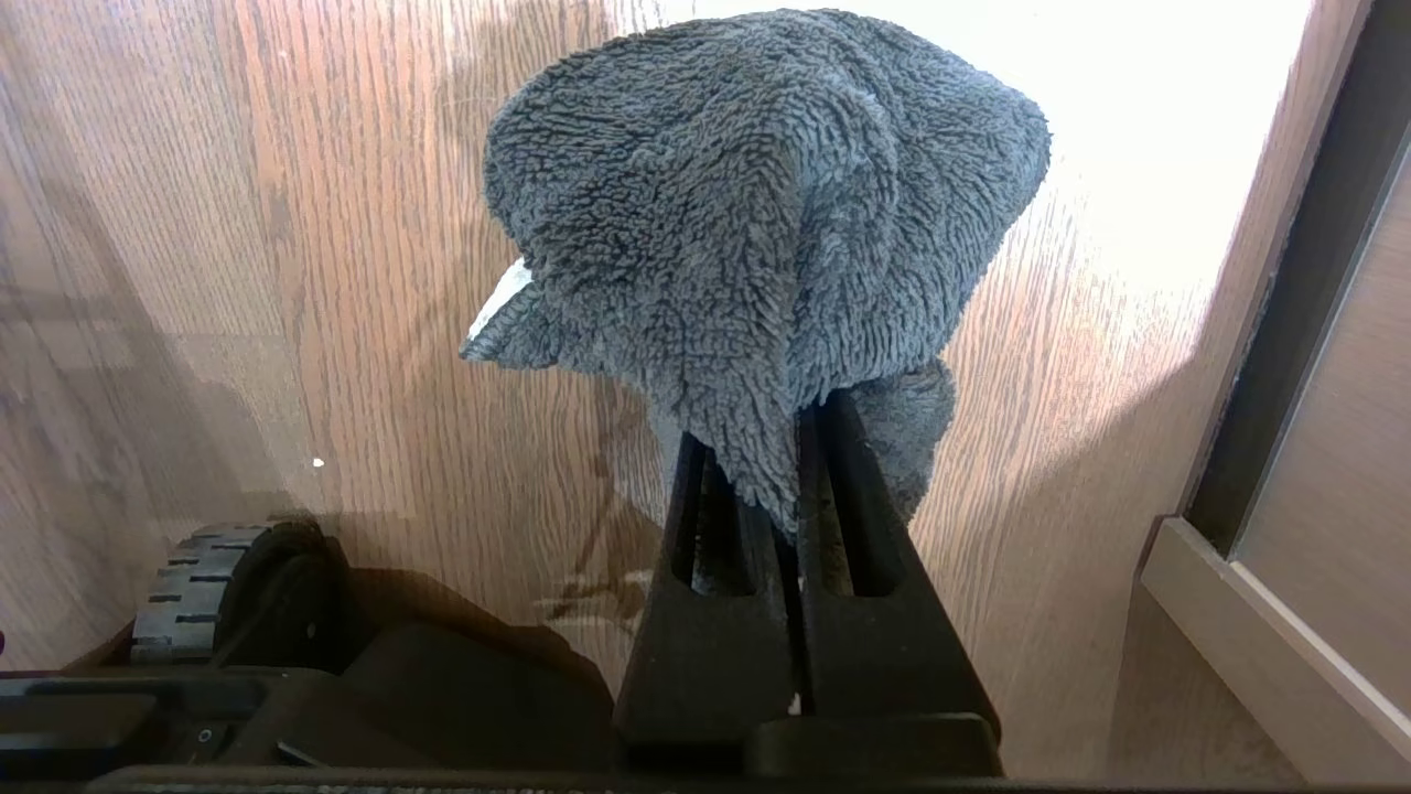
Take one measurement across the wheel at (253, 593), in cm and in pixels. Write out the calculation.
Actual size ~ 12.8 cm
Edge pixels: (149, 593), (338, 593)
Apparent size = 338 - 149 = 189 px
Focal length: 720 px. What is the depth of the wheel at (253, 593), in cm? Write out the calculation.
Distance = focal length * actual size / apparent size = 720 * 12.8 / 189 = 48.8 cm
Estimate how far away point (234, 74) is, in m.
0.41
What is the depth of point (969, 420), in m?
0.53
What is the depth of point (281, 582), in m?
0.49
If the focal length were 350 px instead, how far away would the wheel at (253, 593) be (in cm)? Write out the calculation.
Distance = focal length * actual size / apparent size = 350 * 12.8 / 189 = 23.7 cm
